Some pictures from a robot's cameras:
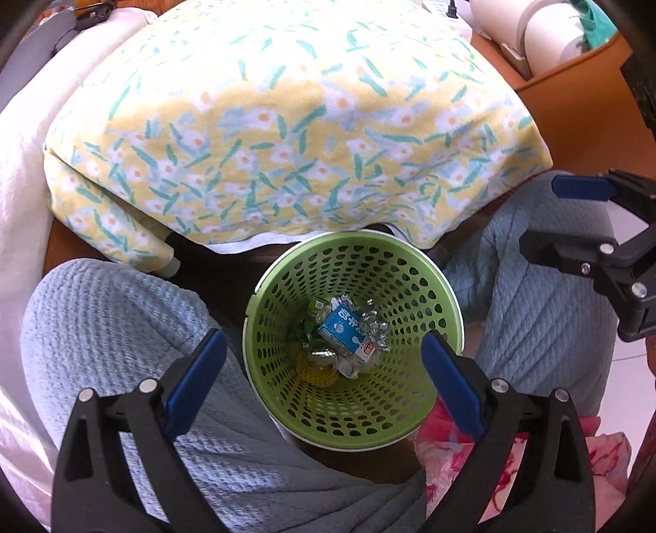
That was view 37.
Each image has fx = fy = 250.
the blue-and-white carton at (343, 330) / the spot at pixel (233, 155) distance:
14 inches
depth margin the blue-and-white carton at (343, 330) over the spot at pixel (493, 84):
13 inches
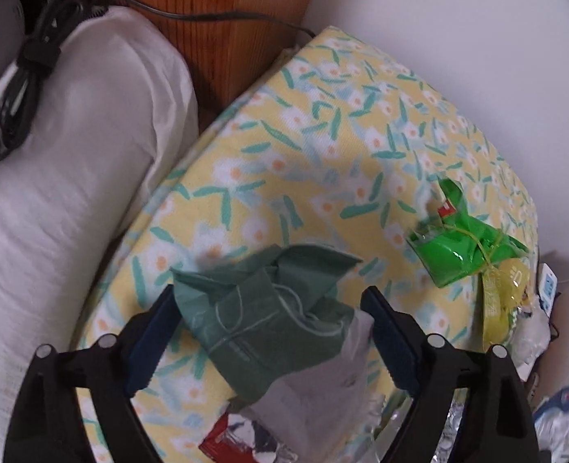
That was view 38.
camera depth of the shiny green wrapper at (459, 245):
5 inches
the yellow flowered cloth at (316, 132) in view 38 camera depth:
6 inches
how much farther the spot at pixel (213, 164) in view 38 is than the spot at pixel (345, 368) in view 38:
2 inches
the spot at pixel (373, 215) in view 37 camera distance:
10 inches
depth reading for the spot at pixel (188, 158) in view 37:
6 inches
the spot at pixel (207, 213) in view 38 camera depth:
5 inches
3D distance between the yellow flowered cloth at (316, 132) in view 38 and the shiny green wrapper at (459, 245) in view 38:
4 inches
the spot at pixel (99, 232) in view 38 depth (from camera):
4 inches
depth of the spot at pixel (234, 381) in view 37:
6 inches
